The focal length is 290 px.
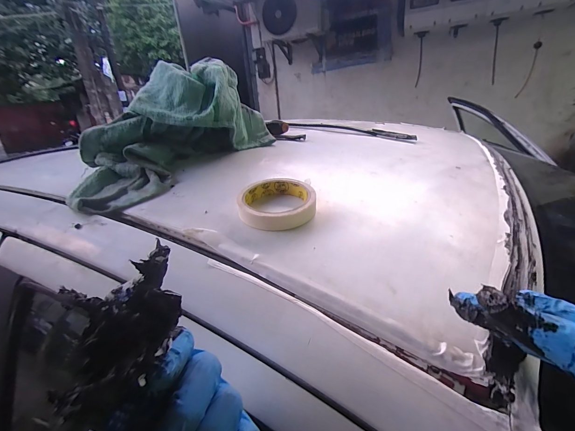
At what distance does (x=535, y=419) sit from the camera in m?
0.18

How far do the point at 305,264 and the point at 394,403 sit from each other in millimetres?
126

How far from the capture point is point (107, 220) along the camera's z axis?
1.156 feet

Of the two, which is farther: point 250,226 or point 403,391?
point 250,226

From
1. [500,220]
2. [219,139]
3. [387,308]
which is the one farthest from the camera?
[219,139]

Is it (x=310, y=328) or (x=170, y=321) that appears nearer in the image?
(x=170, y=321)

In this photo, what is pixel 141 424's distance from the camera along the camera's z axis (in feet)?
0.49

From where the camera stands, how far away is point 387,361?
0.646ft

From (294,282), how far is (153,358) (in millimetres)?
139

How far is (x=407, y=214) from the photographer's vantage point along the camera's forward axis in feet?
1.13

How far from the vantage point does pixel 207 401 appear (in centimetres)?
15.2

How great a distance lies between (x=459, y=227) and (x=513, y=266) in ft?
0.22

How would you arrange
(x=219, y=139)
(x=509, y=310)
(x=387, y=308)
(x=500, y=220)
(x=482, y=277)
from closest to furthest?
(x=509, y=310), (x=387, y=308), (x=482, y=277), (x=500, y=220), (x=219, y=139)

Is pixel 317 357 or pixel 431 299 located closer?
pixel 317 357

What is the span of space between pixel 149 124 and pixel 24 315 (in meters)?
0.32

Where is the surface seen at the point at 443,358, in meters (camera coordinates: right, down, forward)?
(0.110, 0.100, 0.203)

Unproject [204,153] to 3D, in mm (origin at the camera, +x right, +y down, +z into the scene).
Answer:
(-161, -119, 550)

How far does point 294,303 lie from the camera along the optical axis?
0.23 metres

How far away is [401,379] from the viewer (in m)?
0.19

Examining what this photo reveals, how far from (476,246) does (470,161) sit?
30.4 centimetres

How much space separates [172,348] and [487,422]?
0.19 meters

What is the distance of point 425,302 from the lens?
0.780ft

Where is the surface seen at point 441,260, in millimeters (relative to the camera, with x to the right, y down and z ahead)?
(150, 44, 280)
